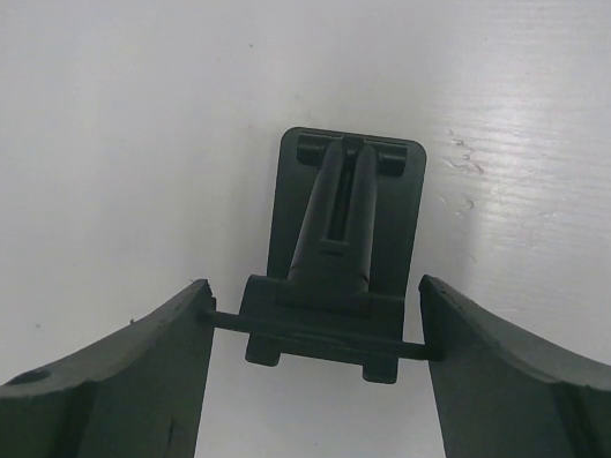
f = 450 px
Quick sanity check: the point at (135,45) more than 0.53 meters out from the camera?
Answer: Nope
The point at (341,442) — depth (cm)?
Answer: 25.3 centimeters
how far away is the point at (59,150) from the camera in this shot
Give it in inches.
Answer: 11.1 inches
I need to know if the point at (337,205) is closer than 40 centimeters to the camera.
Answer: Yep
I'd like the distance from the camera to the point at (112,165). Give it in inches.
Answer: 10.7 inches
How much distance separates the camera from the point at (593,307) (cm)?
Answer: 20.9 centimeters
